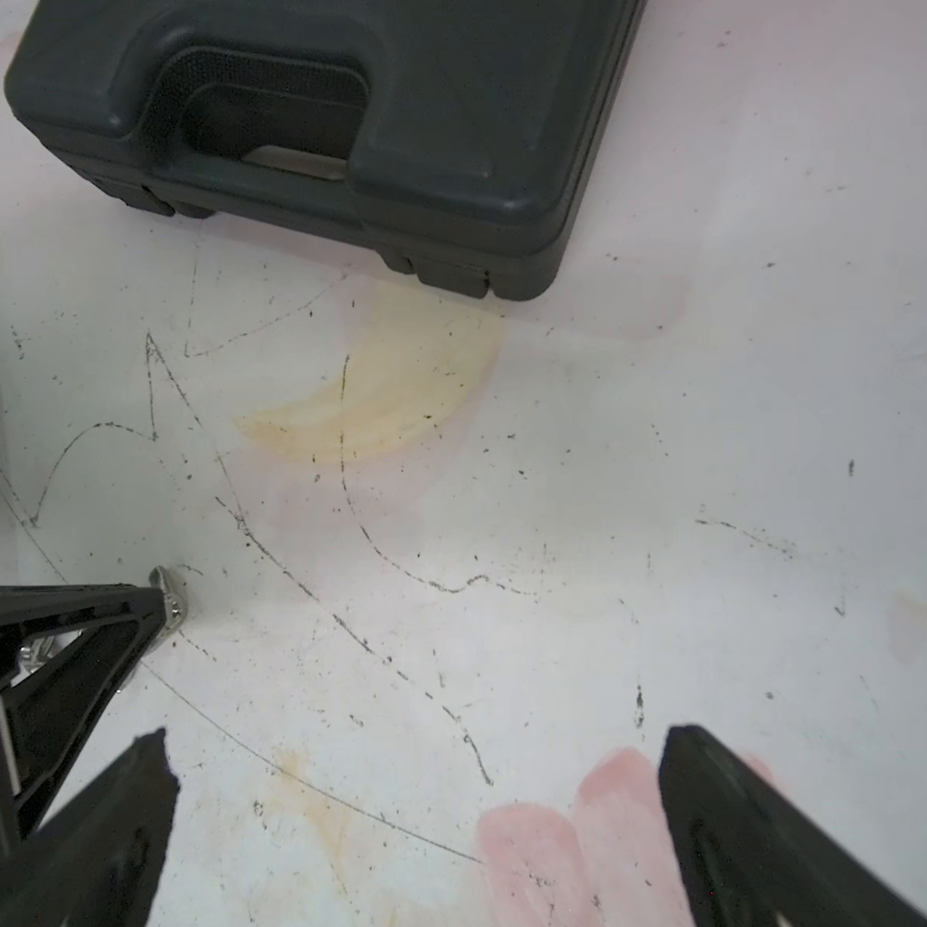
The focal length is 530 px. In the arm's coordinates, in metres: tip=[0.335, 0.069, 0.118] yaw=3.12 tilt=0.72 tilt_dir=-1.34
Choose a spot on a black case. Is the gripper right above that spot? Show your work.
Black case: pixel (456, 95)
Going straight down, the gripper lands at: (476, 673)
Gap right in the picture ≈ 0.003 m
Gap up in the picture ≈ 0.165 m
Picture right, in the arm's axes = (cos(yaw), sin(yaw)) = (cos(3.12), sin(3.12)) = (-1.000, 0.022)
Picture up, in the arm's axes = (-sin(yaw), cos(yaw)) = (-0.022, -1.000)
Move = gap right * picture right + gap up * picture up = 0.003 * (-1.000, 0.022) + 0.165 * (-0.022, -1.000) = (-0.007, -0.165) m
Target = tip + move = (0.335, 0.069) + (-0.007, -0.165) = (0.328, -0.096) m
Length of the move = sqrt((-0.007)^2 + (-0.165)^2) = 0.165 m
Lined up (within 0.02 m)? 0.165 >= 0.02, so no
